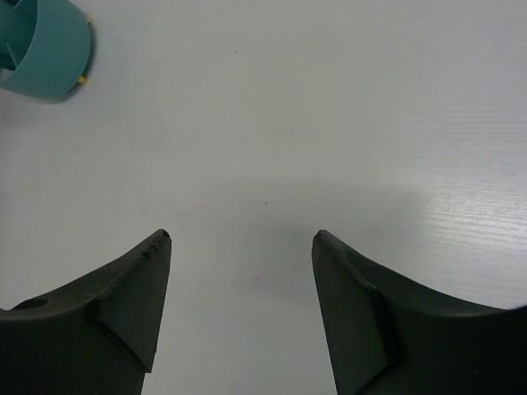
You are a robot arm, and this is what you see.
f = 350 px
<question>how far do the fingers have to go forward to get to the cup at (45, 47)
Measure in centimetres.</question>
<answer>The cup at (45, 47): 32.2 centimetres.</answer>
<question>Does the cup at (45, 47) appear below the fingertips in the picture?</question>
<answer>No.</answer>
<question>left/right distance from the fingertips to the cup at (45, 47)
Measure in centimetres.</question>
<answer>Best guess: 23.7 centimetres to the left.</answer>
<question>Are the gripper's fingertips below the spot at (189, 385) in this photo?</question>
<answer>No.</answer>
